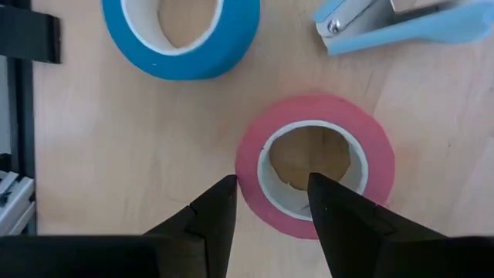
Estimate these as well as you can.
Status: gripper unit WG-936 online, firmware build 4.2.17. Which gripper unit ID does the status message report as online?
The status message reports gripper unit WG-936 as online.

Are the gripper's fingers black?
Yes, the gripper's fingers are black.

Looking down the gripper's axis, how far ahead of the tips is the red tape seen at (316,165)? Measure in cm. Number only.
1.5

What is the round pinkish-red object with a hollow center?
A roll of tape

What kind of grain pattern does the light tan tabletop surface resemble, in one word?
Wood

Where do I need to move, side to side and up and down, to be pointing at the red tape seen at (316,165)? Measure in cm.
right 2.3; up 0.1

